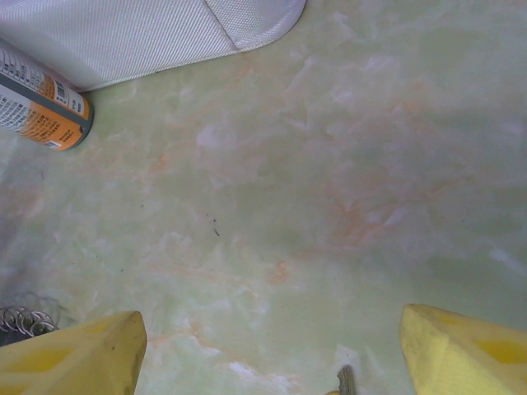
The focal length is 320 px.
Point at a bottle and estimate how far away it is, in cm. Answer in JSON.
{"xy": [41, 103], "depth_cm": 23.6}
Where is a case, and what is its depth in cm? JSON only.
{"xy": [148, 33], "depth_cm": 21.3}
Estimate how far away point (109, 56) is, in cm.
23.7
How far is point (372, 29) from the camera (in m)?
0.198
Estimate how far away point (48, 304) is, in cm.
24.5
